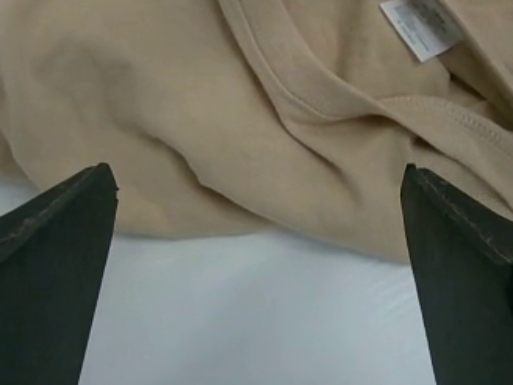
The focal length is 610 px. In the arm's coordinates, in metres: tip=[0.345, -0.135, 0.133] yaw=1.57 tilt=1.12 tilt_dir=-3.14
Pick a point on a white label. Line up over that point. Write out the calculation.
White label: at (419, 24)
Spot straight below the gripper: (271, 214)
Gap right in the picture ≈ 0.065 m
Gap up in the picture ≈ 0.081 m
Picture right, in the arm's axes = (cos(yaw), sin(yaw)) = (cos(1.57), sin(1.57)) = (0.001, 1.000)
Picture up, in the arm's axes = (-sin(yaw), cos(yaw)) = (-1.000, 0.001)
Move = gap right × picture right + gap up × picture up = 0.065 × (0.001, 1.000) + 0.081 × (-1.000, 0.001) = (-0.081, 0.065) m
Goal = tip + move = (0.345, -0.135) + (-0.081, 0.065) = (0.264, -0.070) m
Length of the move = √((-0.081)² + 0.065²) = 0.104 m
Lined up to begin with (within 0.02 m)? 0.104 ≥ 0.02, so no
